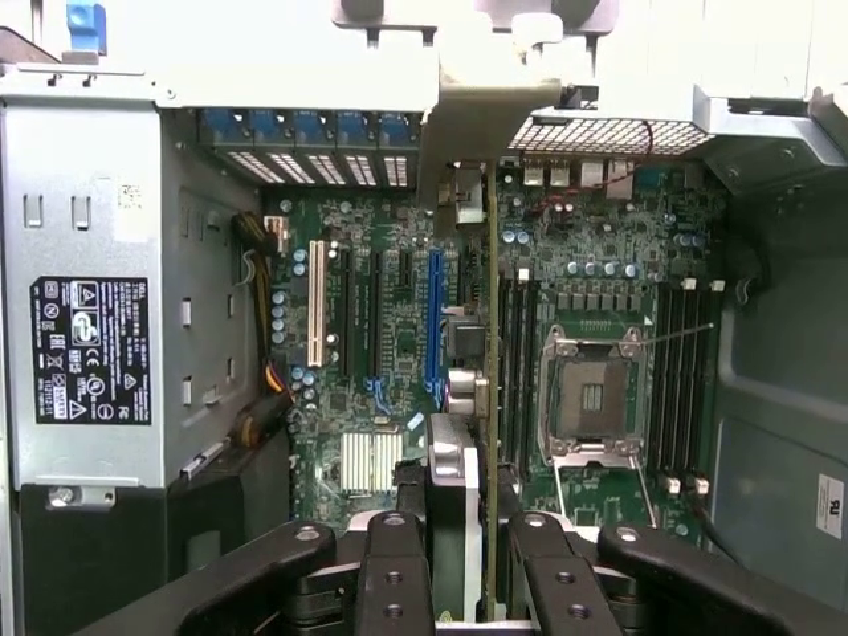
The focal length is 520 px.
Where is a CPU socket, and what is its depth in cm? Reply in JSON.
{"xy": [591, 396], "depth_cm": 37.6}
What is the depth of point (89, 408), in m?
0.225
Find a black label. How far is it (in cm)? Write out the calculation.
Pixel: (90, 353)
Opposite edges: (88, 277), (93, 423)
Span in the image = sqrt((93 - 88)**2 + (423 - 277)**2) = 146 px
True span ~ 6.3 cm
Distance from the camera = focal length * true span / span in the image = 520 * 6.3 / 146 = 22.4 cm
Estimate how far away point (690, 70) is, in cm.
38.1
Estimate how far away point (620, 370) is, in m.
0.375
